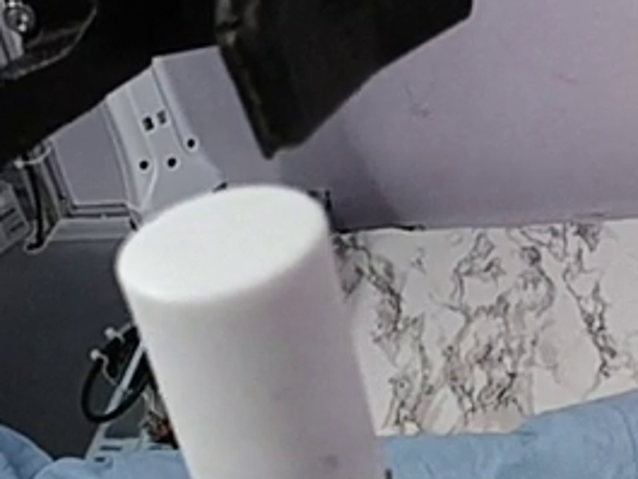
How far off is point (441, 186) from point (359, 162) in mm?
82

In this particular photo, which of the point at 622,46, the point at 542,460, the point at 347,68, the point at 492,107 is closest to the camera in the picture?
the point at 347,68

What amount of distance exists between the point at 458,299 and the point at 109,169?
0.389 metres

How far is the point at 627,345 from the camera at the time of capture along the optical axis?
57.8 centimetres

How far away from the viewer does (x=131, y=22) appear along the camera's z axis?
14.5cm

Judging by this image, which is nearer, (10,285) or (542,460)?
(542,460)

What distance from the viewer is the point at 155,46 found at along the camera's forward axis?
6.02 inches

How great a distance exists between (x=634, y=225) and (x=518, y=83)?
0.531 feet

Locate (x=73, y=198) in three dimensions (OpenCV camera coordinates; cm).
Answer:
(-26.1, -4.1, 85.9)

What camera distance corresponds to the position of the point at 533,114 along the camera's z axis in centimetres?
72.9

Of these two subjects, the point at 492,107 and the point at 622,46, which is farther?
the point at 492,107

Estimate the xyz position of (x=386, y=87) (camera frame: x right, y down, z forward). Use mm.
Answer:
(62, -137, 745)

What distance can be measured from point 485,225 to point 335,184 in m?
0.153

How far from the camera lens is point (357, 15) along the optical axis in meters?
0.102

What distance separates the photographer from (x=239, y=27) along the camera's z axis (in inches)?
2.82

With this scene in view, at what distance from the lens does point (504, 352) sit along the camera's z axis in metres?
0.600

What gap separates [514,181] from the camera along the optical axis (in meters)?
0.775

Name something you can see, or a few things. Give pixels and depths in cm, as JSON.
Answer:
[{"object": "plain white cap", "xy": [251, 343], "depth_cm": 5.6}, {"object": "bottle", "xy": [275, 468], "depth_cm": 6.2}]
